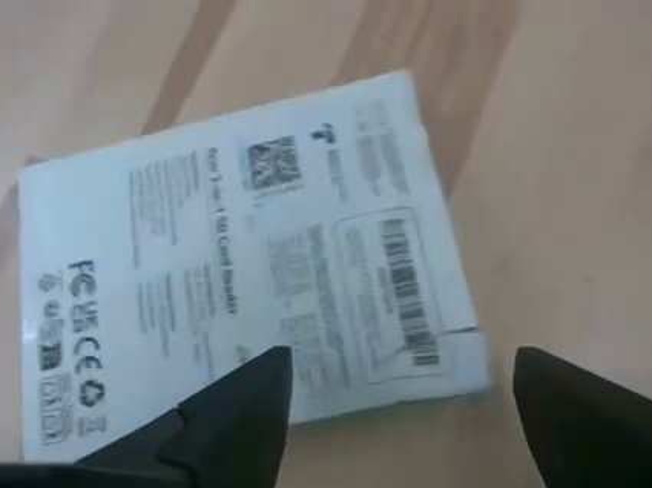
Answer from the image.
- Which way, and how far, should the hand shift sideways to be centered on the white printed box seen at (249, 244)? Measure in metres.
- 0.038 metres left
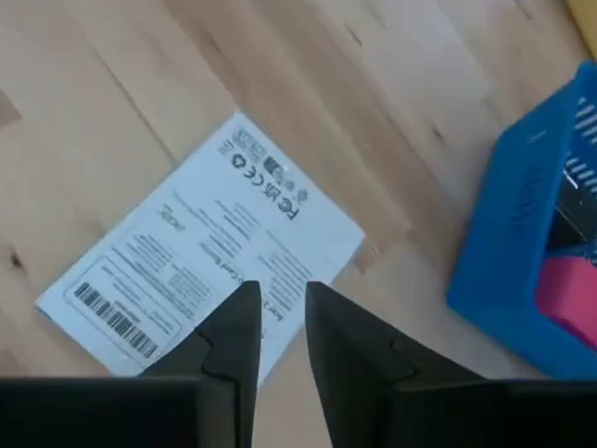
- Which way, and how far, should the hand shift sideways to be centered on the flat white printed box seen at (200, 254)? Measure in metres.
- 0.028 metres left
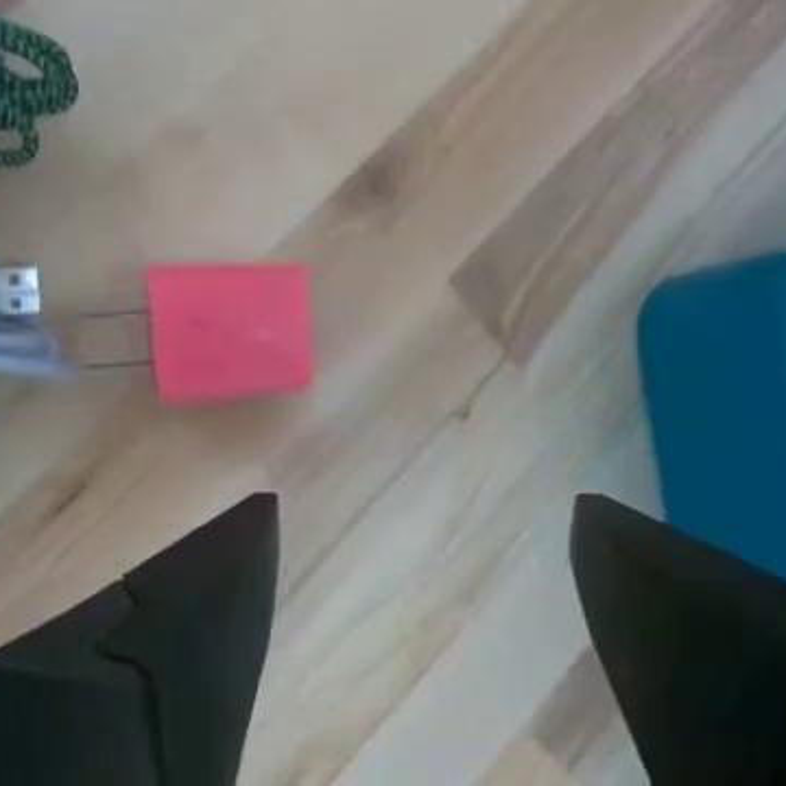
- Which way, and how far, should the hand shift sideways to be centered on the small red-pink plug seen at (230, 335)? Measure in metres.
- 0.042 metres left
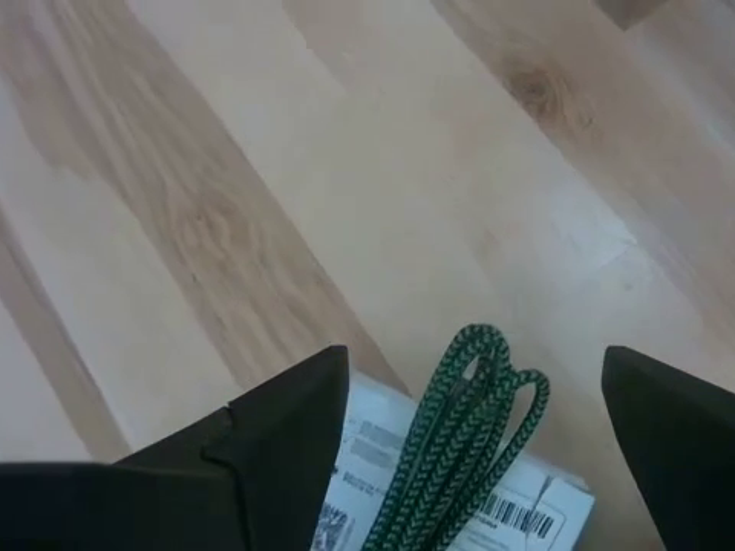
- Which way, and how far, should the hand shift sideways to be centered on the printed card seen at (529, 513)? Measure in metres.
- 0.016 metres right
